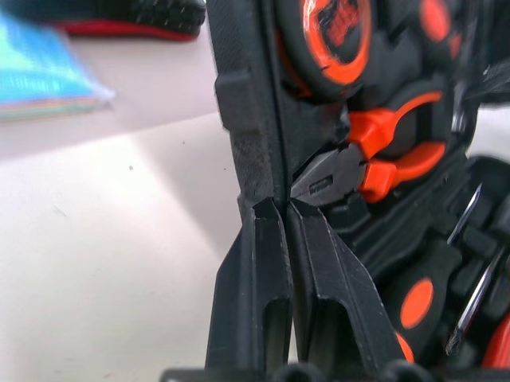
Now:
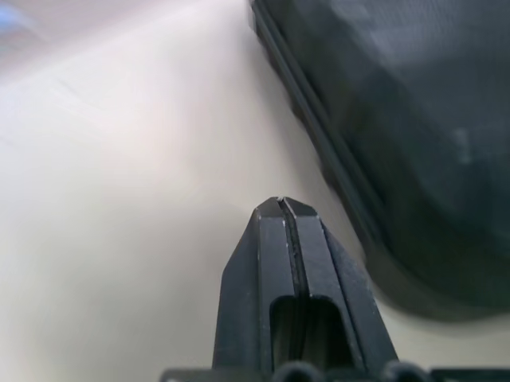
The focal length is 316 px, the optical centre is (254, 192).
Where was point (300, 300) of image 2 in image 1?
on the gripper
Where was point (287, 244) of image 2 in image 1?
on the gripper
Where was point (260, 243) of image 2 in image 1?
on the gripper
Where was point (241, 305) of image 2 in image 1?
on the gripper
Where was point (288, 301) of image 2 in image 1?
on the gripper
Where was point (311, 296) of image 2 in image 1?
on the gripper
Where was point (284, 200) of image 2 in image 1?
on the gripper
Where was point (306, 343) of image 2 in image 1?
on the gripper
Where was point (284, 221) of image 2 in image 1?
on the gripper
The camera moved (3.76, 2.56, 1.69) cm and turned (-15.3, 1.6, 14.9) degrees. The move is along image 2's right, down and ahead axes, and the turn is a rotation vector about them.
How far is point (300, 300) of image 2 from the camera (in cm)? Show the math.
Same point in image 1: it moves with the camera, so can't triangulate
Depth by eye ≈ 6.0 cm
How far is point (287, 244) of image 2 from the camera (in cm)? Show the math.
Same point in image 1: it moves with the camera, so can't triangulate
Depth by eye ≈ 6.7 cm
